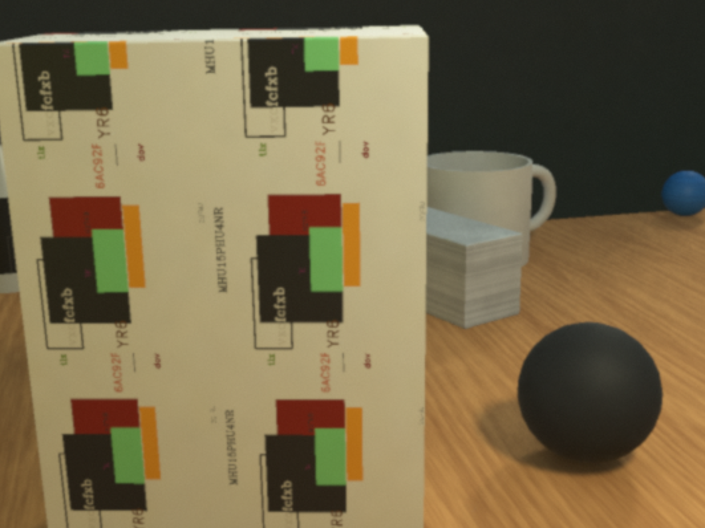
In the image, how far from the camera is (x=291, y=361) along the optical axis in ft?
1.18

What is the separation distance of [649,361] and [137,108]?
0.26 m

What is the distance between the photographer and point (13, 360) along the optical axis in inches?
23.78

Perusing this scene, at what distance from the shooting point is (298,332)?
1.169ft

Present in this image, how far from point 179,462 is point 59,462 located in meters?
0.05

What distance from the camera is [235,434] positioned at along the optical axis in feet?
1.21

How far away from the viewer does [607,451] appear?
0.44 metres

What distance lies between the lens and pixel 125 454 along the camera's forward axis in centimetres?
37.2

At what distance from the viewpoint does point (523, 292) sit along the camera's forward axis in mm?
721

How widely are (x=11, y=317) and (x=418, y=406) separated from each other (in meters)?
0.41

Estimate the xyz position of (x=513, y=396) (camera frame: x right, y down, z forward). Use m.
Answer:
(0.089, 0.073, 0.545)

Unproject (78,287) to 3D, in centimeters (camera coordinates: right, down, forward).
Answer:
(-10.0, 0.8, 35.3)

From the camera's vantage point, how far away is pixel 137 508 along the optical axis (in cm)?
37.9

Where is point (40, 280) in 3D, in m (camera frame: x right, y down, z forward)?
(-0.114, 0.006, 0.353)

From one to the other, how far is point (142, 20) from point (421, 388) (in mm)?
809

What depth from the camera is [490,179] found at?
0.75m

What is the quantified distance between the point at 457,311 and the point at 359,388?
29.6 cm
